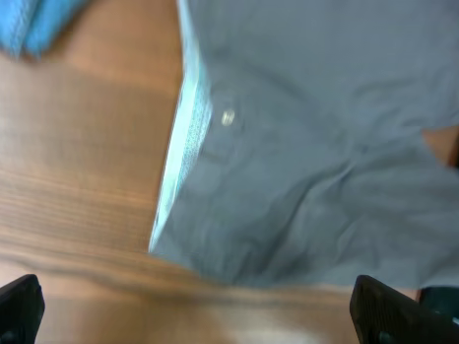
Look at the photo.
The horizontal offset in the image from the tool tip to the cloth at <320, 200> is 18.3 cm right.
The fingertips would draw level with the cloth at <320, 200> after a forward move of 34.7 cm.
Depth-wise, along the approach, the button lies in front of the fingers by 35.9 cm.
